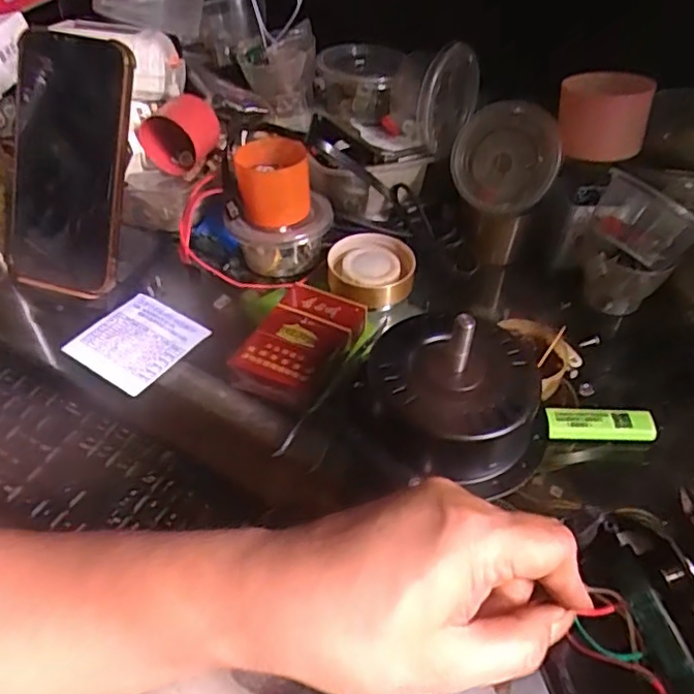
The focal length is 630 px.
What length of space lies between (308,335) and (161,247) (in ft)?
0.561

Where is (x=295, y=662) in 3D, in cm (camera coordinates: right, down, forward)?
(-1.9, 11.9, 23.6)

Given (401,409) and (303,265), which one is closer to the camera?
(401,409)

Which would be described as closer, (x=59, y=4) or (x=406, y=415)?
(x=406, y=415)

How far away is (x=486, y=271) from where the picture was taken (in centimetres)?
50.3

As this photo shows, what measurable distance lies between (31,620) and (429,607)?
171 millimetres

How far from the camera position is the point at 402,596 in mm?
231

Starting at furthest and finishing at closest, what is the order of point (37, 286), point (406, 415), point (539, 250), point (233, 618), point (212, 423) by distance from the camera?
point (539, 250)
point (37, 286)
point (212, 423)
point (406, 415)
point (233, 618)

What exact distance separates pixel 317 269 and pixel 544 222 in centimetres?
18.2

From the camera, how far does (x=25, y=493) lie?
0.471 meters

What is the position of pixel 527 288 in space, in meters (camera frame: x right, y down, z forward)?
(0.149, -0.048, 0.518)

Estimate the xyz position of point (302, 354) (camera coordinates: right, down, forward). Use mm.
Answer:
(-28, 5, 396)

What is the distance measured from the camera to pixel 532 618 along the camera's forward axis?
0.260 metres

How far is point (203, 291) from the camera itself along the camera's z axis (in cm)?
49.5

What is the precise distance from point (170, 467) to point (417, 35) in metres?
0.442

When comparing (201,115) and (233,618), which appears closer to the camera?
(233,618)

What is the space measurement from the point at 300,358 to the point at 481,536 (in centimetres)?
18.6

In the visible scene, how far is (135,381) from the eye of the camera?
0.408 m

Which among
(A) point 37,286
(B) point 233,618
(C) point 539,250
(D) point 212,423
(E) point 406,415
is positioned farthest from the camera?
(C) point 539,250

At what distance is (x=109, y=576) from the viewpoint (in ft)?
0.885

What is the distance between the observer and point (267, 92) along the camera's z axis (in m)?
0.521

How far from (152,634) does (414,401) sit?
15.5cm

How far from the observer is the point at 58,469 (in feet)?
1.587
